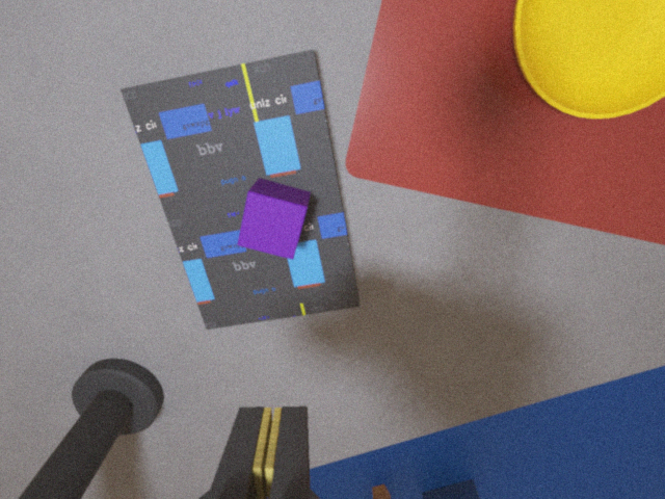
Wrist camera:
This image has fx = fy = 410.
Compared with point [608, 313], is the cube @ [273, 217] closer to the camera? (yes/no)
Yes
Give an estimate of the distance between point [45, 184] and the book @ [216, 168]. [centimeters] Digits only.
15.9
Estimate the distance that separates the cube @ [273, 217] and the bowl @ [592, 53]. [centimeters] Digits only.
27.0
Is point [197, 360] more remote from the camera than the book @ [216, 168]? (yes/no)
Yes
